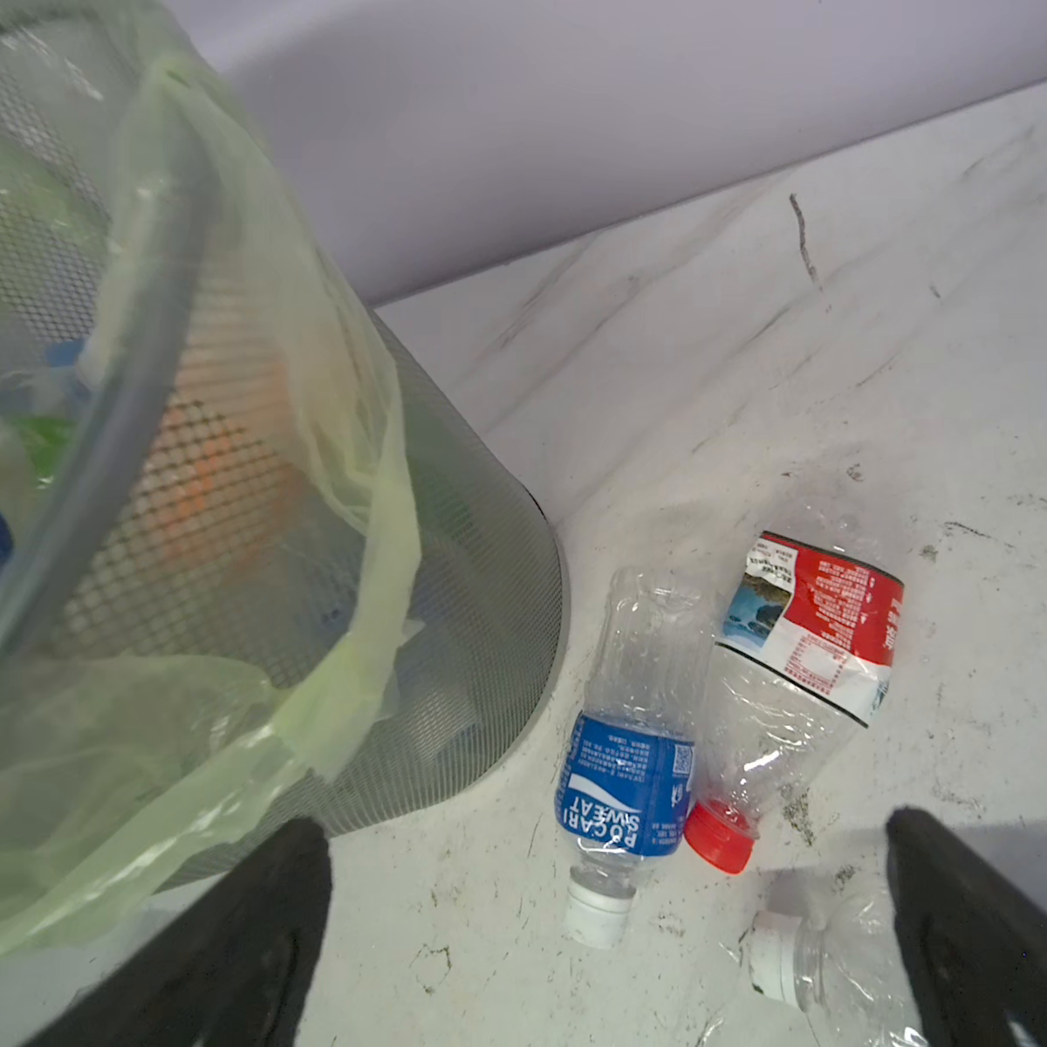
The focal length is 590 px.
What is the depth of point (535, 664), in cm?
31.6
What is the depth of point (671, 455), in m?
0.38
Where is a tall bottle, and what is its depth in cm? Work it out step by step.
Position in the image: (623, 790)
Endpoints: (568, 745), (690, 775)
Apparent size = sqrt((690 - 568)^2 + (775 - 745)^2) = 126 px
Physical size: about 5.9 cm
Distance from the camera = focal length * physical size / apparent size = 590 * 5.9 / 126 = 27.6 cm
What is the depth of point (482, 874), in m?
0.33
